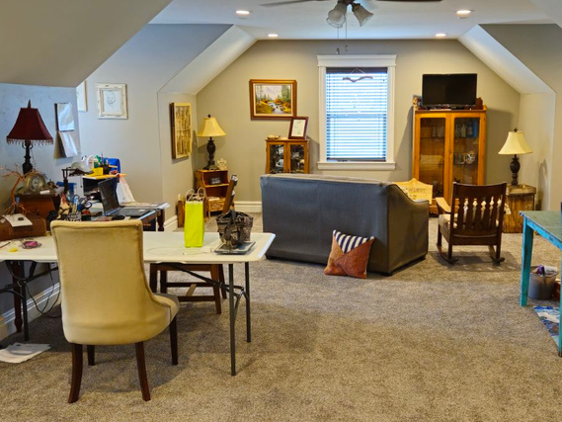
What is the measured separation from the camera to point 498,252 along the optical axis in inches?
220

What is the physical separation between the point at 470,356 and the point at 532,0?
2825mm

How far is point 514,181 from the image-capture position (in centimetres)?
751

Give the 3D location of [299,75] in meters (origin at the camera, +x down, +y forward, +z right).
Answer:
(-1.94, 8.40, 0.29)

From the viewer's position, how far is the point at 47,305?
4.73 metres

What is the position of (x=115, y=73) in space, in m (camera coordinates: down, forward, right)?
(-1.56, 6.88, -1.85)

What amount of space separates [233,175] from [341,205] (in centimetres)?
346

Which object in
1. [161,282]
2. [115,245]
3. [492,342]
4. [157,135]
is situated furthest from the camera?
[157,135]

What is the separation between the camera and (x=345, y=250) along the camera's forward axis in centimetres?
527

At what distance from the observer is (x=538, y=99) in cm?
719

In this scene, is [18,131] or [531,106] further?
[531,106]

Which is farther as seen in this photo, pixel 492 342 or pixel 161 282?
pixel 161 282

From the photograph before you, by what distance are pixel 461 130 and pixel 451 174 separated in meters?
0.61

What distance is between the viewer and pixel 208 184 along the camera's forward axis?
8.15m

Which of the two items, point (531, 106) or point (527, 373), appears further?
point (531, 106)

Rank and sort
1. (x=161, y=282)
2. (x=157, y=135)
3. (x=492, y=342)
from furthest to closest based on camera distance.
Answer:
(x=157, y=135)
(x=161, y=282)
(x=492, y=342)

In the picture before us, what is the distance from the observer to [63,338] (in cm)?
415

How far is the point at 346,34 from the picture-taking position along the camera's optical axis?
7679 millimetres

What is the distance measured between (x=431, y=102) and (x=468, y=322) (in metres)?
4.43

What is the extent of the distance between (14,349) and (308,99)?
219 inches

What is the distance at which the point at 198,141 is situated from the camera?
846 cm

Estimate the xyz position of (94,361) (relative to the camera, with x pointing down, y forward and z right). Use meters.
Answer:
(0.91, 3.70, -1.11)

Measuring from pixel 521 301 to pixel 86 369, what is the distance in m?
3.12
